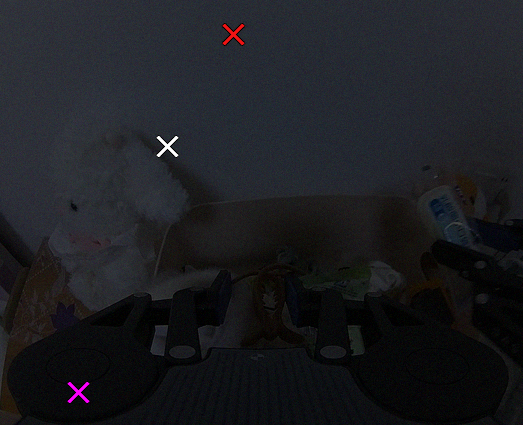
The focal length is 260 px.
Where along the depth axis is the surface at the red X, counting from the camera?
The picture puts the surface at the red X at a depth of 16.3 centimetres.
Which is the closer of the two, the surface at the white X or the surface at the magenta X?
From the camera's viewpoint, the closer of the surface at the white X and the surface at the magenta X is the surface at the magenta X.
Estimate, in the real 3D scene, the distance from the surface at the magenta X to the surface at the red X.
In the real scene, the surface at the magenta X and the surface at the red X are separated by 22.1 centimetres, point to point.
